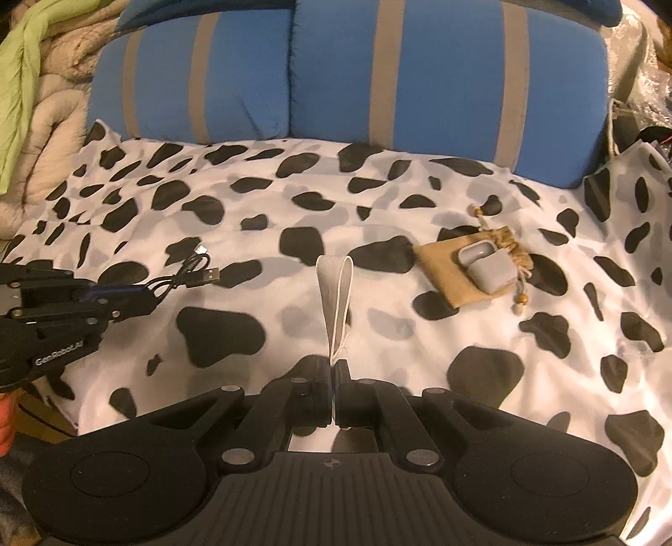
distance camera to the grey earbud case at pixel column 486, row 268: 30.2 cm.
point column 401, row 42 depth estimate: 38.6 cm.
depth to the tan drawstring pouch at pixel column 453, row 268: 32.2 cm.
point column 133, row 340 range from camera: 29.1 cm.
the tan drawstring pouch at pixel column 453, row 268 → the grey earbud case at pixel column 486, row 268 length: 3.7 cm.
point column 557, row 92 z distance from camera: 33.2 cm.
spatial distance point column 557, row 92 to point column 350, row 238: 43.3 cm.
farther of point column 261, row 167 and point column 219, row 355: Point column 261, row 167.
